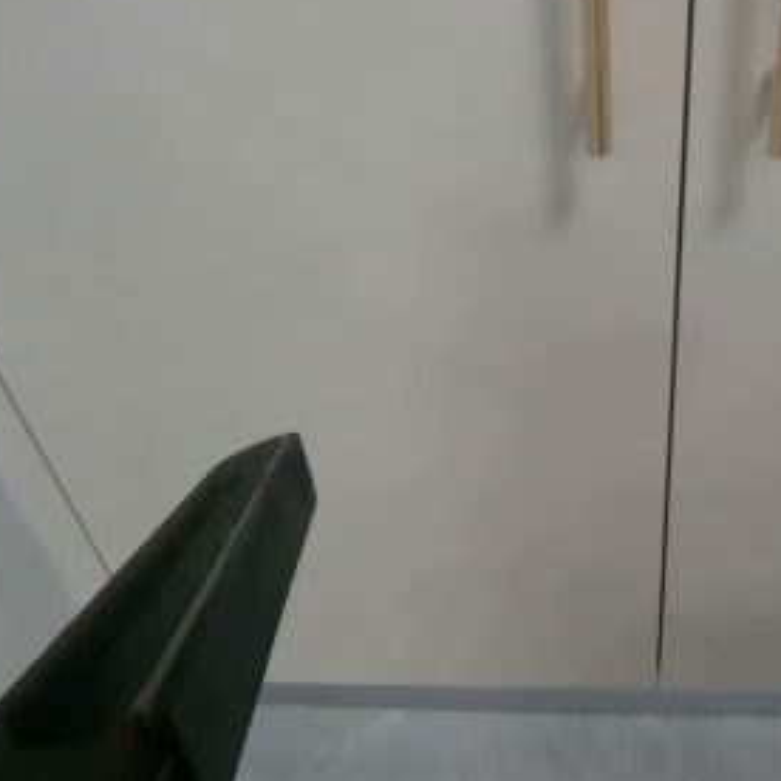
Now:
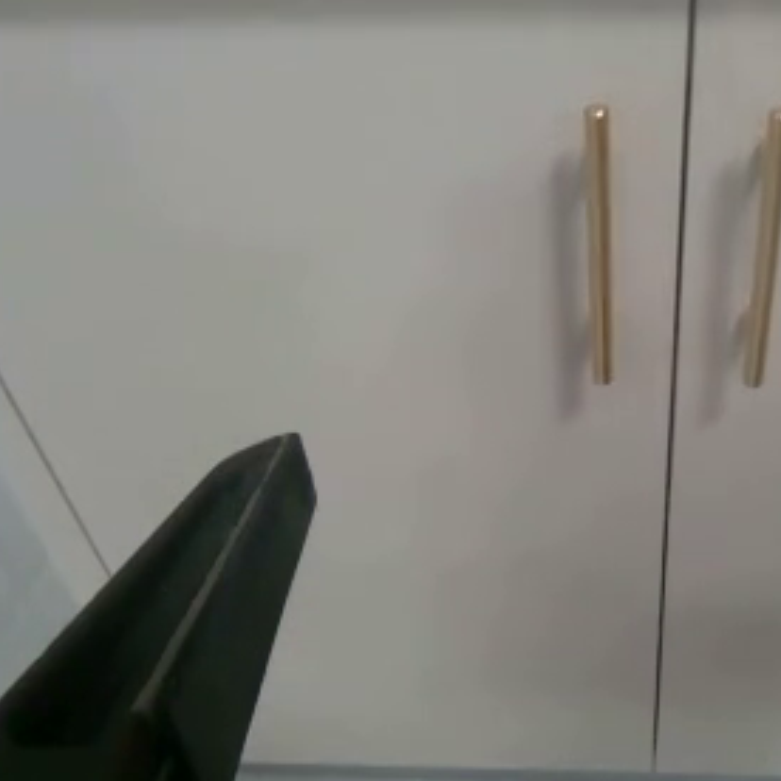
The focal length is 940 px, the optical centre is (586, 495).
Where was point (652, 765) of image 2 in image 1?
[656, 682]
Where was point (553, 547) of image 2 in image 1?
[542, 399]
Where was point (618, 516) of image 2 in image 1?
[617, 356]
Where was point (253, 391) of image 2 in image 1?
[185, 186]
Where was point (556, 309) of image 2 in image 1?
[541, 66]
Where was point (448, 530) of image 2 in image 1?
[420, 376]
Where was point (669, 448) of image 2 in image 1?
[676, 263]
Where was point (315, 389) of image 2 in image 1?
[258, 182]
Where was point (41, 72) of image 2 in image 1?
out of view
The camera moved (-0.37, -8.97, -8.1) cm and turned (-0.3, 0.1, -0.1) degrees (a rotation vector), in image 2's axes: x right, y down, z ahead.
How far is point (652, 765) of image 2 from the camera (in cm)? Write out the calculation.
Match in image 1: (656, 682)
Lens distortion: small
Corrected for the turn = (656, 682) rotated by (0.3, -0.1, 0.1) degrees = (654, 677)
Parallax in y = 677 - 765 = -88 px
Pixels from centre = 677 - 495 = 182 px
Depth = (focal length * move down - pixels from centre * move ahead) / parallax = (940 * (-8.97) - 182 * (-8.1)) / (-88) = (-8431.8 - (-1474.2)) / (-88) = -6957.6 / (-88) = 79.1 cm
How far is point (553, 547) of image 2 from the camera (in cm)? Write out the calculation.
Match in image 1: (542, 399)
Lens distortion: small
Corrected for the turn = (542, 399) rotated by (0.3, -0.1, 0.1) degrees = (541, 394)
Parallax in y = 394 - 547 = -153 px
Pixels from centre = 394 - 495 = -101 px
Depth = (focal length * move down - pixels from centre * move ahead) / parallax = (940 * (-8.97) - (-101) * (-8.1)) / (-153) = (-8431.8 - 818.1) / (-153) = -9249.9 / (-153) = 60.5 cm
